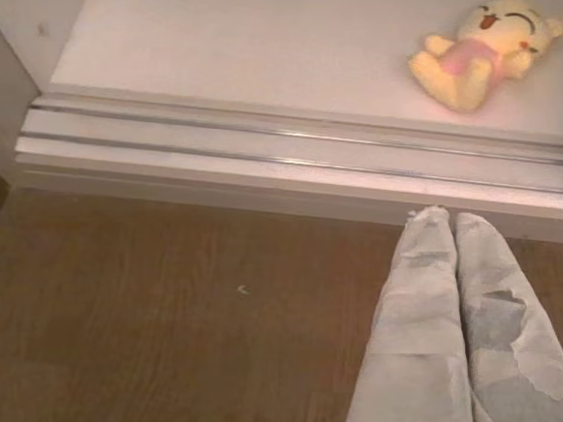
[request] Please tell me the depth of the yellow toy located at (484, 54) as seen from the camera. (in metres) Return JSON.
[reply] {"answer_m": 0.715}
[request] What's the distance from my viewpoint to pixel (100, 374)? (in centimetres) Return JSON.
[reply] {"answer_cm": 73.5}
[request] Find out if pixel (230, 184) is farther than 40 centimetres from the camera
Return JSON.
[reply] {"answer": true}
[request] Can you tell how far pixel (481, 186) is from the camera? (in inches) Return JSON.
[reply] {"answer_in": 28.5}
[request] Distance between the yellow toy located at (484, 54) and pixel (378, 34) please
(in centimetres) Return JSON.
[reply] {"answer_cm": 17.0}
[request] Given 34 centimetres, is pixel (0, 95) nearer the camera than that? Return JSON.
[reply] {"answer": false}
